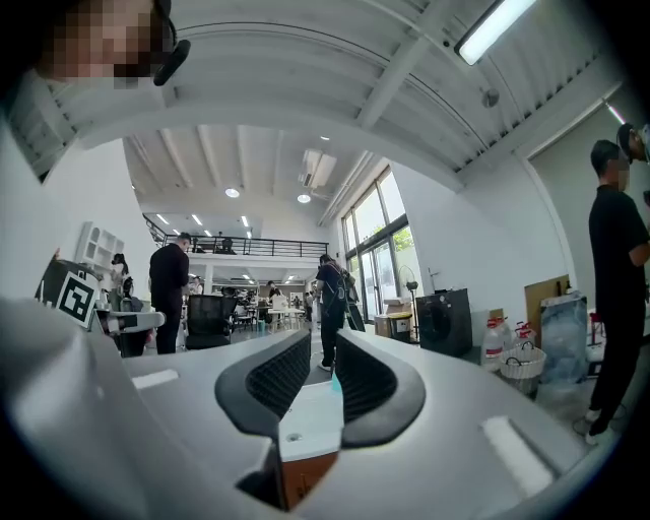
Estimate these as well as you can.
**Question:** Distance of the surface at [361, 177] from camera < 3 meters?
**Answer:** no

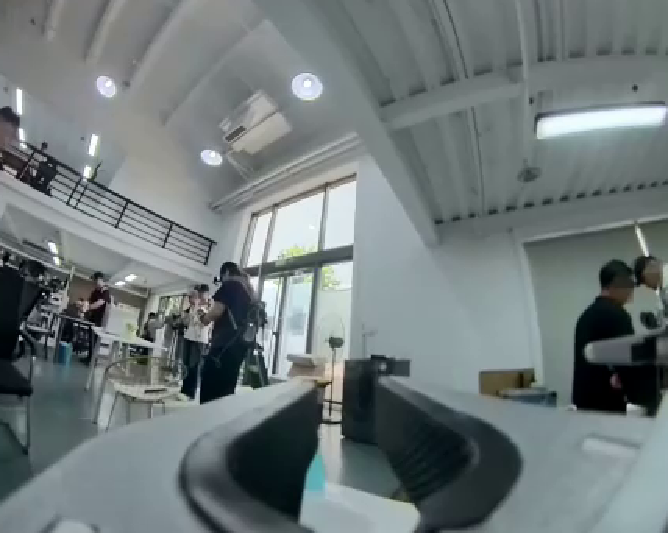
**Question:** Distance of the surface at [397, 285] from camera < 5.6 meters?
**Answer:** yes

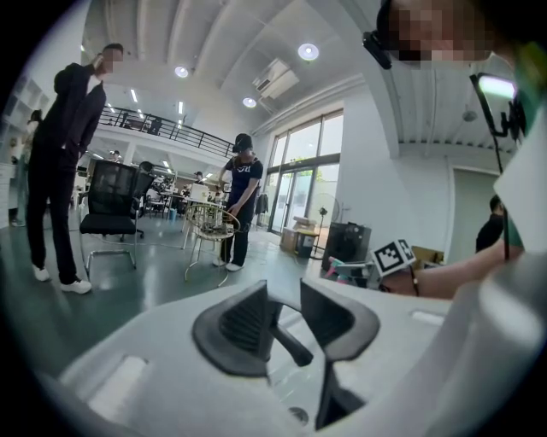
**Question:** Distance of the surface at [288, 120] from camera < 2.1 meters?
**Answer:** no

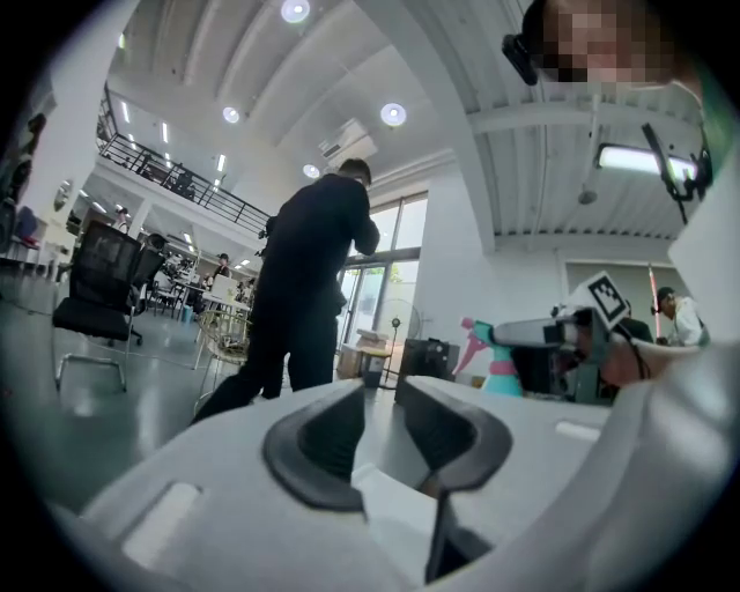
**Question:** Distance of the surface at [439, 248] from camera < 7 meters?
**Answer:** yes

